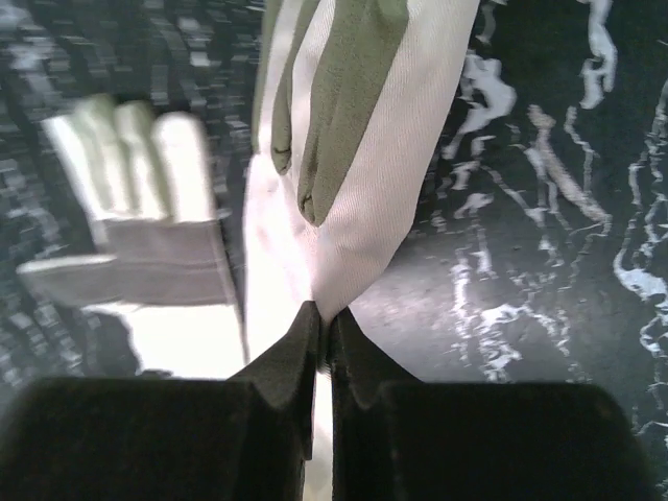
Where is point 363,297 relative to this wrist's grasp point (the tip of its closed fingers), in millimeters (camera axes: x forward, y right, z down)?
(152, 24, 12)

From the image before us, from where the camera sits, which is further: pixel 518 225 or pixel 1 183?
pixel 1 183

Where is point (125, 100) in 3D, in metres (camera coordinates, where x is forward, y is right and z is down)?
(0.307, -0.158, -0.117)

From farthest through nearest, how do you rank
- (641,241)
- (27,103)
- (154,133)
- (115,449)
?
(27,103)
(154,133)
(641,241)
(115,449)

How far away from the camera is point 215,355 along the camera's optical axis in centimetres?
37.2

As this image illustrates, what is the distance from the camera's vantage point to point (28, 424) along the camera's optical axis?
0.101 ft

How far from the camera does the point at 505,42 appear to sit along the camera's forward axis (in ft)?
0.69

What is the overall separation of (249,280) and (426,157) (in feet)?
0.78

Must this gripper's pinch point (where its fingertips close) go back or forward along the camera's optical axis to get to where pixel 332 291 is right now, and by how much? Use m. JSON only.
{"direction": "back", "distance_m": 0.022}

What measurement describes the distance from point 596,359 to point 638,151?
0.13 meters

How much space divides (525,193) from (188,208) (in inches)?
9.22

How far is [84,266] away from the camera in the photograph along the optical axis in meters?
0.36

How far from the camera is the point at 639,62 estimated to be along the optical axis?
19.5cm

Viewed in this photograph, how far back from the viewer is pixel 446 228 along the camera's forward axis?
259 mm

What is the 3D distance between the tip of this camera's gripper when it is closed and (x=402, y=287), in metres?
0.15

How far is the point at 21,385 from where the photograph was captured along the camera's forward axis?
1.781 ft

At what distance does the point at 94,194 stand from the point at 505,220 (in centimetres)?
32.5

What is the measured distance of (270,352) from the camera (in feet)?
0.31

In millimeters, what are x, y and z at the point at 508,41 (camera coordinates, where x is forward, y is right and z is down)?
(210, 90, -111)

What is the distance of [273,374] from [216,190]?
253 millimetres

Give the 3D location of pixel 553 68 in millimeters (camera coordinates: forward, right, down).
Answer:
(208, 112, -96)

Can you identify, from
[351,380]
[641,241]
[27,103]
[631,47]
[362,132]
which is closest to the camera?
[351,380]

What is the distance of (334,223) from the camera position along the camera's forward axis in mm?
122

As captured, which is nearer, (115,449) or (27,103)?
(115,449)

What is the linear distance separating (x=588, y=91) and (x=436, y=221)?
105 mm

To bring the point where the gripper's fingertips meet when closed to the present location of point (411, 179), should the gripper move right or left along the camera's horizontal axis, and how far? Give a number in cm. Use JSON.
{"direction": "right", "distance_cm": 2.4}
